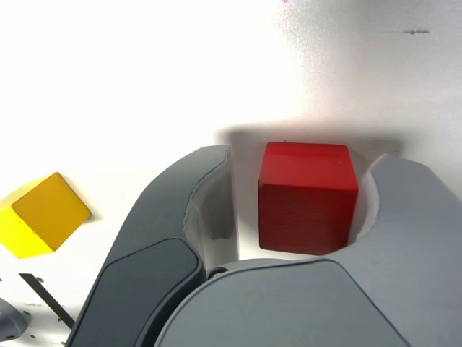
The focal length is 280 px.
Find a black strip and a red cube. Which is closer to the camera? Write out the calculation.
Black strip: pixel (29, 278), depth ~ 29.8 cm
Red cube: pixel (307, 182), depth ~ 11.2 cm
Compare the depths: 11.2 < 29.8
Closer to the camera: red cube
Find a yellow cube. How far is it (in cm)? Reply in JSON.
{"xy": [40, 215], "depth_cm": 18.0}
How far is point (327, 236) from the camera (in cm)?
11.8
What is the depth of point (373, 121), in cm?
13.3
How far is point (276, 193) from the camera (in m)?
0.114
